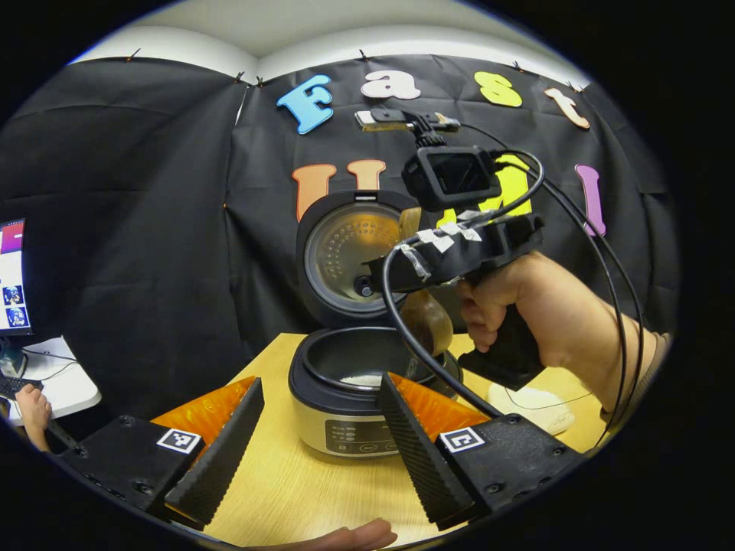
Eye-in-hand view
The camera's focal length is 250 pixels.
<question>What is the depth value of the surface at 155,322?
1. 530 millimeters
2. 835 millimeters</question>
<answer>1. 530 millimeters</answer>
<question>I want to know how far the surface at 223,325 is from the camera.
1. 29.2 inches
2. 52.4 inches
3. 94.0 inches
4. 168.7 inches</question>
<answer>1. 29.2 inches</answer>
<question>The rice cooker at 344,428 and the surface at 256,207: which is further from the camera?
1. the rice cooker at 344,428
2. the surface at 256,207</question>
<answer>2. the surface at 256,207</answer>
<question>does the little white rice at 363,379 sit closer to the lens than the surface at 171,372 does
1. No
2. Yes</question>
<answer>2. Yes</answer>
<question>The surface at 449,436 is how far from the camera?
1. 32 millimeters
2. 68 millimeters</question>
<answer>2. 68 millimeters</answer>
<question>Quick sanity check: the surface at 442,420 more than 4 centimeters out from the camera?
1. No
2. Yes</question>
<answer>2. Yes</answer>
